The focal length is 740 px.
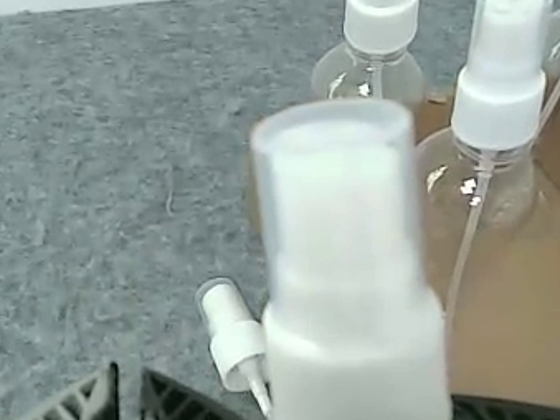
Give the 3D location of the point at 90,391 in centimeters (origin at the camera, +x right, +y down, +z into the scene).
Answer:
(-3.1, 3.0, 11.8)

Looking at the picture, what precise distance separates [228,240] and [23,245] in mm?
100

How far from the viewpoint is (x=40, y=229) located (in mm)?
360

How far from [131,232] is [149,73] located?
13.0 cm

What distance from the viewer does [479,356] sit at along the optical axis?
324 millimetres

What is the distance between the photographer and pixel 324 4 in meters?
0.52

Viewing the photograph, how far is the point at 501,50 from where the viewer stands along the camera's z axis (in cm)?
23.2

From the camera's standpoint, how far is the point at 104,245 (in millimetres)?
357

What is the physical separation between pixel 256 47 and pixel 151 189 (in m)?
0.14

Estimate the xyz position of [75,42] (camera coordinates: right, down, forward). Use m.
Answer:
(-0.129, -0.106, 0.469)

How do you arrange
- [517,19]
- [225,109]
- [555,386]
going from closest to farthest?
[517,19]
[555,386]
[225,109]

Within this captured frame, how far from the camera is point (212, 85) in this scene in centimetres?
45.2

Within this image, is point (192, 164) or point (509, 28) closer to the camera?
point (509, 28)

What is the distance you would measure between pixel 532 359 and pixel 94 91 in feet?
0.91

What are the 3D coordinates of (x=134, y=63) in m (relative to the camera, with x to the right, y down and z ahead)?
(-0.090, -0.090, 0.459)

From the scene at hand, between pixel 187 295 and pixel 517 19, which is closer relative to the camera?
pixel 517 19

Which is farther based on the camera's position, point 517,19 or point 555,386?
point 555,386

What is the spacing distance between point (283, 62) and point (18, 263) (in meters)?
0.21

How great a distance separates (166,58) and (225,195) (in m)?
0.12

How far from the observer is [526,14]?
0.740 ft

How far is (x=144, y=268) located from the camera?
0.35 m

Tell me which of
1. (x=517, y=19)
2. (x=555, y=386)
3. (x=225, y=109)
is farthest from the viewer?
(x=225, y=109)

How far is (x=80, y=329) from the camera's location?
1.049 feet
